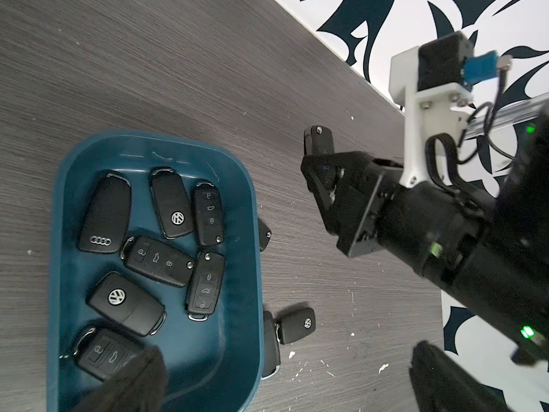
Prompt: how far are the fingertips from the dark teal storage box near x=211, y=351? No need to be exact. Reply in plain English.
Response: The distance from the fingertips to the dark teal storage box is 237 millimeters.

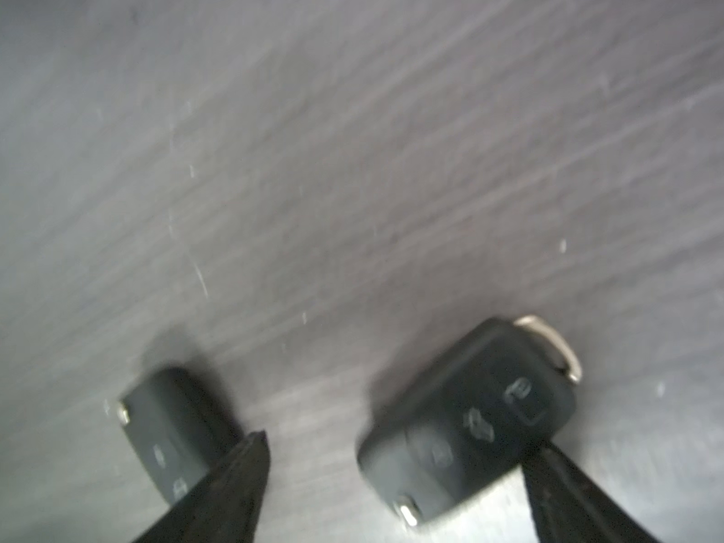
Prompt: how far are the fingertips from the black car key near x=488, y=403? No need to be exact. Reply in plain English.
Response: The distance from the fingertips to the black car key near x=488, y=403 is 29 millimeters.

